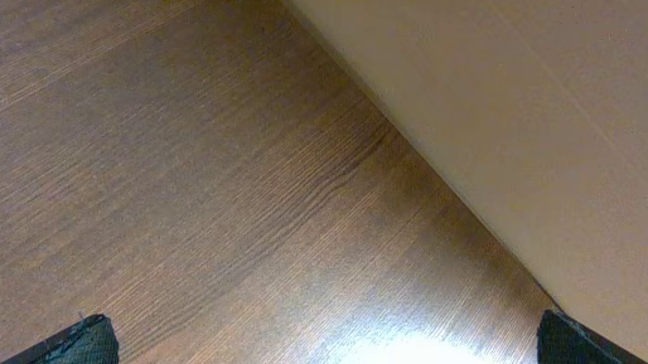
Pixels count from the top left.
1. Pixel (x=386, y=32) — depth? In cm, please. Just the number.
47.5
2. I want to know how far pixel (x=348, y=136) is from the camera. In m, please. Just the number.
0.505
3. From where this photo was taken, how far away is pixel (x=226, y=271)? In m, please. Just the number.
0.406
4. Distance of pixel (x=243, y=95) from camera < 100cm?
Yep
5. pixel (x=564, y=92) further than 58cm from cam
Nope
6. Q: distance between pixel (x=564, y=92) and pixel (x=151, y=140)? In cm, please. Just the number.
40.1
